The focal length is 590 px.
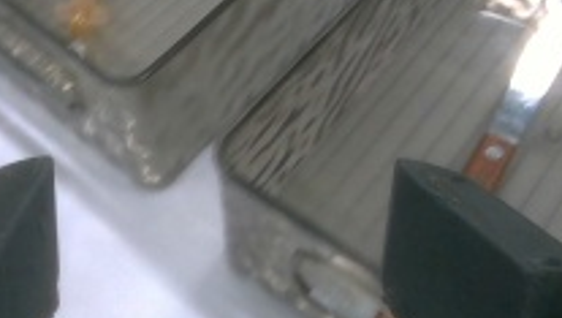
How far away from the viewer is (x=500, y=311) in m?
0.078

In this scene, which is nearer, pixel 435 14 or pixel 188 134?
pixel 188 134

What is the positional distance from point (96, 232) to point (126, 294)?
0.031 metres

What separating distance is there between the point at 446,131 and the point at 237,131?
0.129 m

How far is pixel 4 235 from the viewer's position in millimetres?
69

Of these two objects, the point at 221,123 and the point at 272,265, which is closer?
the point at 272,265

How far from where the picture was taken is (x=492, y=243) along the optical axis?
0.261 feet

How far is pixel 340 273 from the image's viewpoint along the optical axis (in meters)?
0.169

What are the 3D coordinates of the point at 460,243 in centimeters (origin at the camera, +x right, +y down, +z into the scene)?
(2.4, 1.1, 8.6)

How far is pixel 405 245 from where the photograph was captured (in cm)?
9.9

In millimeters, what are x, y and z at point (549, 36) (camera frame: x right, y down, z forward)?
(123, -57, 305)

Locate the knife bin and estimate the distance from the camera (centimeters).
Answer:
(462, 145), 27.0 centimeters

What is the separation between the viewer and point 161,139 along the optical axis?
0.221 metres

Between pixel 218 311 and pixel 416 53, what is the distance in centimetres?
15.4

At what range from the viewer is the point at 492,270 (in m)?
0.079

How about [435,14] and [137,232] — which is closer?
[137,232]

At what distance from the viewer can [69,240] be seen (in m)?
0.236

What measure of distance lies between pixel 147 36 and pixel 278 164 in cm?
11.1
